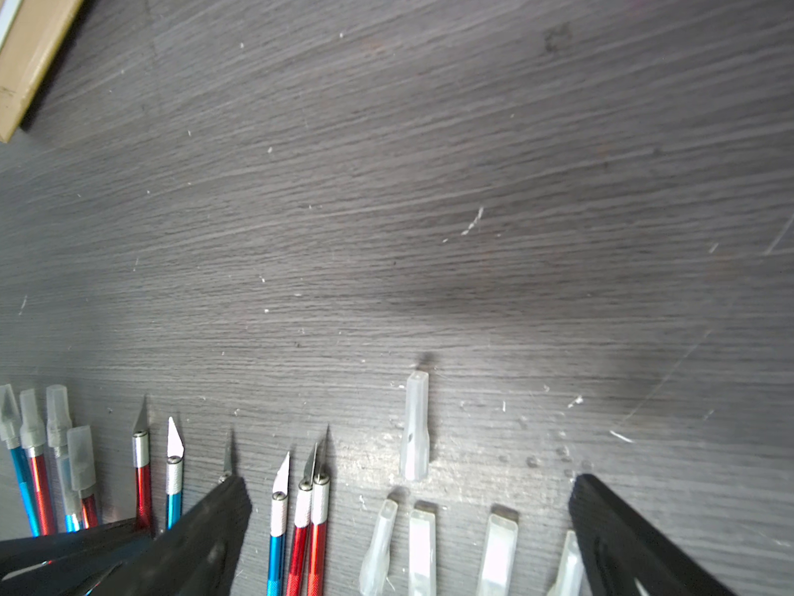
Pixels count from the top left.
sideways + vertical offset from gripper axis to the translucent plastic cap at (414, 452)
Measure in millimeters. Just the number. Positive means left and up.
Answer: 2, -27
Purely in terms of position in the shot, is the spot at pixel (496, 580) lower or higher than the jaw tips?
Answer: lower
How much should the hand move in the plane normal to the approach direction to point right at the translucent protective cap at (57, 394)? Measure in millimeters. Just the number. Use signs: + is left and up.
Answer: 264, -77
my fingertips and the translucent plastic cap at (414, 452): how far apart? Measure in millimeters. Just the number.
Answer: 44
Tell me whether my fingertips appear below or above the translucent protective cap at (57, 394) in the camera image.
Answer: below
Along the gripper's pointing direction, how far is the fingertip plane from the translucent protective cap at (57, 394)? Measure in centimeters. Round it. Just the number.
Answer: 12
